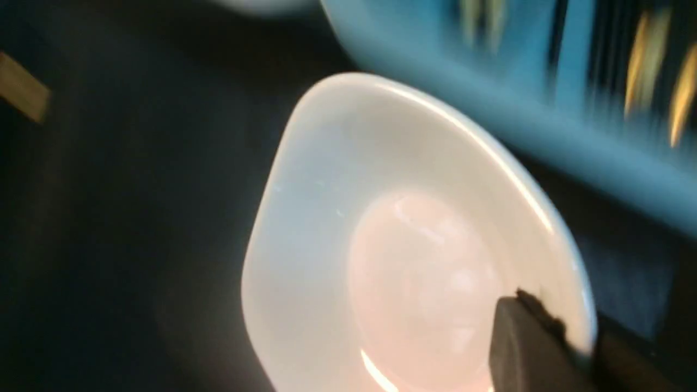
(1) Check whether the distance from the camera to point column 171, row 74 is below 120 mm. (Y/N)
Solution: N
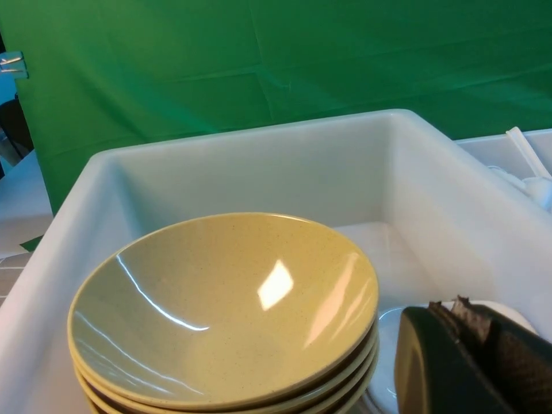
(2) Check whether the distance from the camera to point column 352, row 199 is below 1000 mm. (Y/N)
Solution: Y
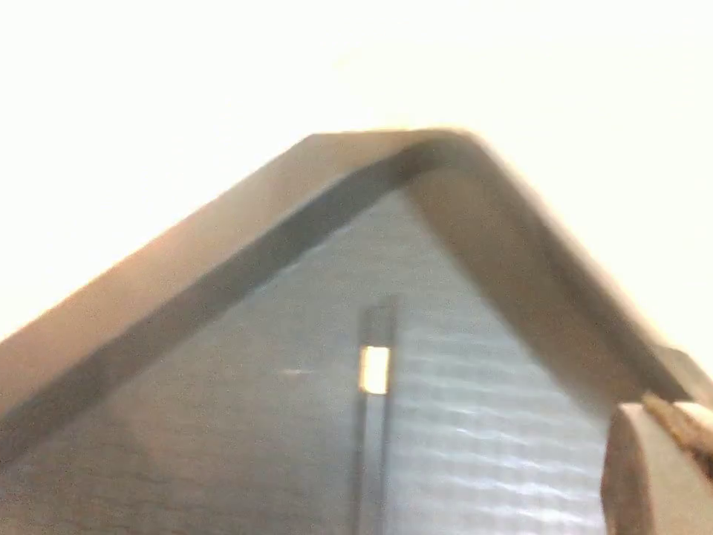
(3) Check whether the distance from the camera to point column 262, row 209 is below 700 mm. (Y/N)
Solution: Y
